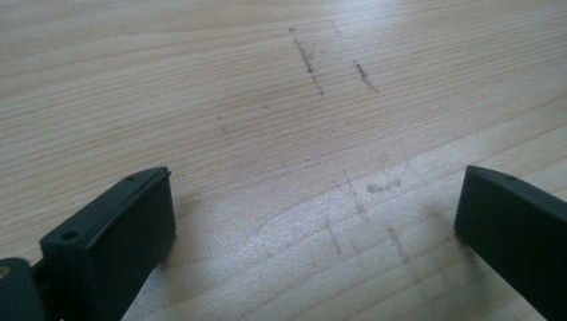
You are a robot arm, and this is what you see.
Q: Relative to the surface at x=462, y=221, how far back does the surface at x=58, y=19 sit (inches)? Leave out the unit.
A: 2.1
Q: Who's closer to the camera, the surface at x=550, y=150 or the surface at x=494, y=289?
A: surface at x=494, y=289
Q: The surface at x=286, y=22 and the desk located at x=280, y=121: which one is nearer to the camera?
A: desk located at x=280, y=121
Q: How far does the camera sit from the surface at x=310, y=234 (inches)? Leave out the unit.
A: 3.8
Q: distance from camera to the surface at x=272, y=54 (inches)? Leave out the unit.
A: 5.2
